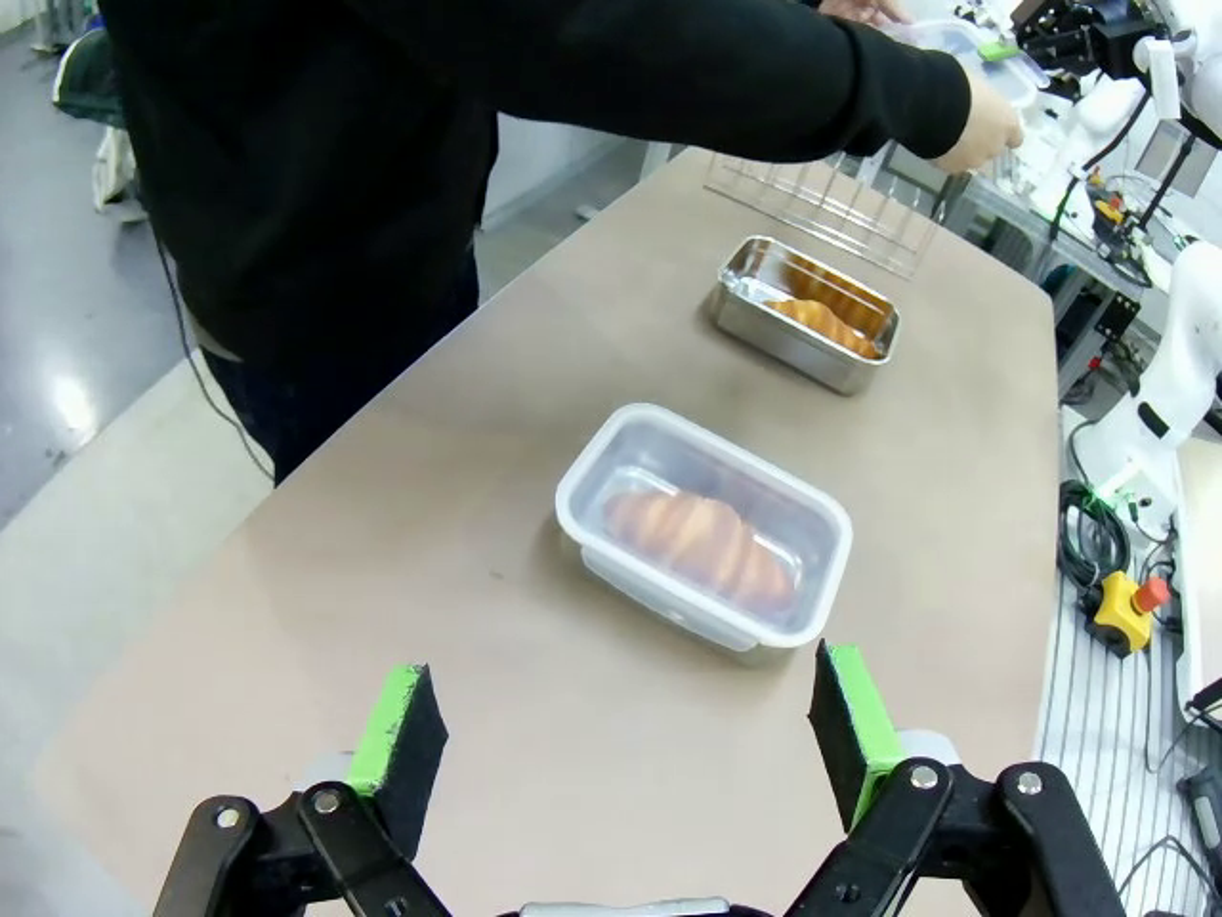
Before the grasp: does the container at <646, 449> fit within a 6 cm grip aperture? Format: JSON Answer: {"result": false}
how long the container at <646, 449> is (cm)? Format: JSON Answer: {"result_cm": 19.5}
